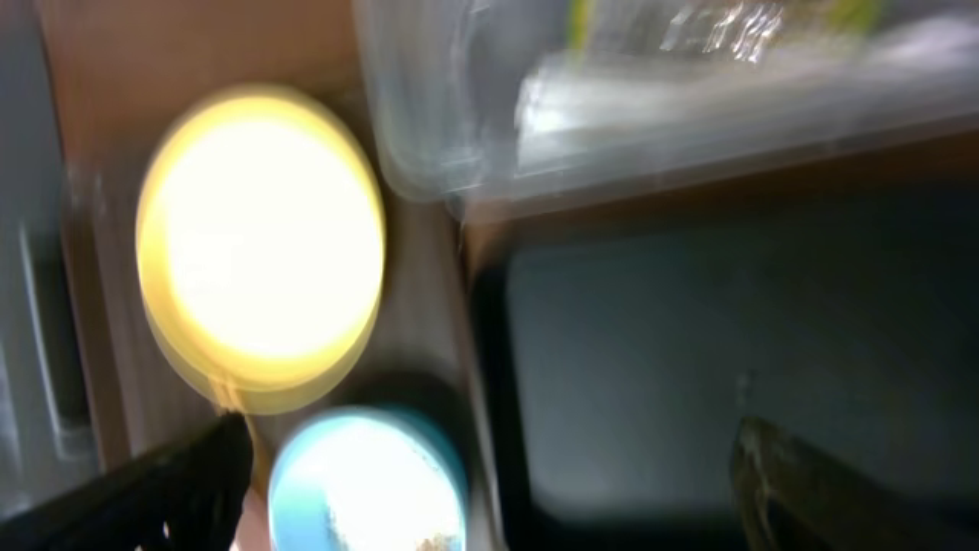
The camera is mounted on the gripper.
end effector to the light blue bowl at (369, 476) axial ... 16.1 centimeters
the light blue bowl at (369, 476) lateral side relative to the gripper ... left
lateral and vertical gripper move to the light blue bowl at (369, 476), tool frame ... left by 7.5 centimeters and down by 17.8 centimeters
